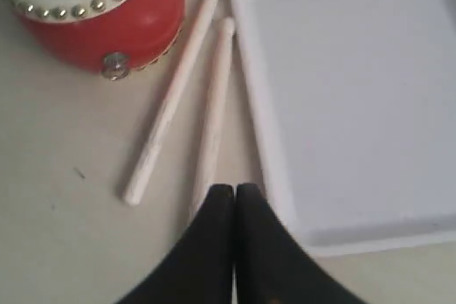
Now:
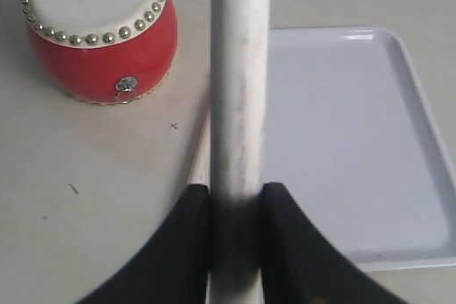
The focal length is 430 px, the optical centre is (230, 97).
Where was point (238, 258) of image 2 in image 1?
moved
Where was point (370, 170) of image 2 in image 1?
[416, 118]
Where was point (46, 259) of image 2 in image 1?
[59, 255]
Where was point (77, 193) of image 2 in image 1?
[83, 177]
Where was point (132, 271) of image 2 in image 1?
on the gripper
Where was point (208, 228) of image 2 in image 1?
on the gripper
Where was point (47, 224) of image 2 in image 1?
[55, 216]
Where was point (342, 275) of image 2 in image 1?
on the gripper
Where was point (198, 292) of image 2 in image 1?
on the gripper
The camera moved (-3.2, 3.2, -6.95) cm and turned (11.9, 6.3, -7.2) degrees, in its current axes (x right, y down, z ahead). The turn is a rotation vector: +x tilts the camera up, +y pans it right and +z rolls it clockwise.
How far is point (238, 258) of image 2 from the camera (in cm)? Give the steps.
Match in image 1: it moved, so can't triangulate
Depth by eye ≈ 10.7 cm
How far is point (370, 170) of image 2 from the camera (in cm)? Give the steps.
Match in image 1: (416, 118)
Lens distortion: small
Corrected for the turn = (416, 118) rotated by (-11.9, -6.3, 7.2) degrees = (358, 227)
Shift in y = 227 − 170 = 57 px
Pixels from centre = 227 − 97 = 130 px
Depth = (focal length × move down − pixels from centre × move ahead) / shift = (430 × 3.2 − 130 × (-6.95)) / 57 = (1376 − (-903.5)) / 57 = 2279.5 / 57 = 40.0 cm
